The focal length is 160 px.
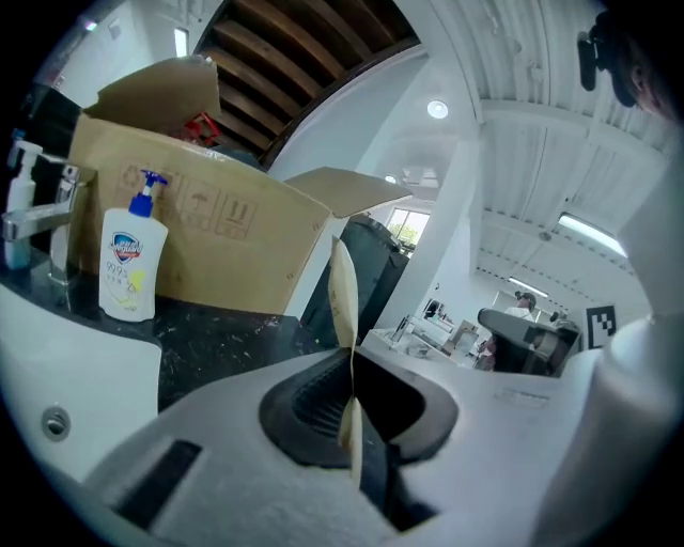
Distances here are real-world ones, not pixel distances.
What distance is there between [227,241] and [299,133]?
2024 mm

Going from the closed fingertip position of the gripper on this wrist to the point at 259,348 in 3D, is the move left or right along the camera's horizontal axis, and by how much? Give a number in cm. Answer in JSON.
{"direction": "left", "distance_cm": 16.0}

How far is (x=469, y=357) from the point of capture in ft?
13.893

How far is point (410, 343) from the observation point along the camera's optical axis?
0.972 metres

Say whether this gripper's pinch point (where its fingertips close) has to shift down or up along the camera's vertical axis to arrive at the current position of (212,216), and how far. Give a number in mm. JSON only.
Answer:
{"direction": "up", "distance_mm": 137}

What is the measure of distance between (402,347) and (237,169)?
1.040 metres

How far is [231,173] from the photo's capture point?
18.3 centimetres

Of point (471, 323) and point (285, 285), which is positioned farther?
point (471, 323)

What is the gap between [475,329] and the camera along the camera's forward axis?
15.109ft

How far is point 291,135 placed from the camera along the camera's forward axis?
1526 mm

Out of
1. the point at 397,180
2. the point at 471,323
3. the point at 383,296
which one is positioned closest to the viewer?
the point at 383,296

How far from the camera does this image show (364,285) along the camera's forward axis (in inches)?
43.02

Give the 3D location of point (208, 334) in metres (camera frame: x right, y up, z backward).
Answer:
(-0.222, -0.103, -0.201)

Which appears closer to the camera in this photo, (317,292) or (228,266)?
(228,266)

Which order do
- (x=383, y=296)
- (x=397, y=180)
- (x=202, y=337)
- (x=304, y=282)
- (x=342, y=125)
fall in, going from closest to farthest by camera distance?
(x=202, y=337), (x=304, y=282), (x=342, y=125), (x=383, y=296), (x=397, y=180)

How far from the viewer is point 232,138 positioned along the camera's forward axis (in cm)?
130.4

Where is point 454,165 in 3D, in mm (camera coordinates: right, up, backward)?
(990, 981, -1168)

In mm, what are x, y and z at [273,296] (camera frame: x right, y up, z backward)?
(-168, -58, -343)

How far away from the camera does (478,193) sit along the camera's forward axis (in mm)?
1711

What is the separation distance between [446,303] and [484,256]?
7.441ft

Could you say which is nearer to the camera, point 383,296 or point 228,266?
point 228,266

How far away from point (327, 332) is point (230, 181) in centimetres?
97.1

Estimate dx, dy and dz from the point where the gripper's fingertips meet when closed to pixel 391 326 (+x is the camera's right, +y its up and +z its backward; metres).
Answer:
(0.341, -0.385, -1.101)

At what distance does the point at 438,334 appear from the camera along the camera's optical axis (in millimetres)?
1494

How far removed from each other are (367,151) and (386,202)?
0.410 metres

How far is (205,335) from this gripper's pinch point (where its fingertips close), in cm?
25.1

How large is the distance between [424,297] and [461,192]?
0.917 m
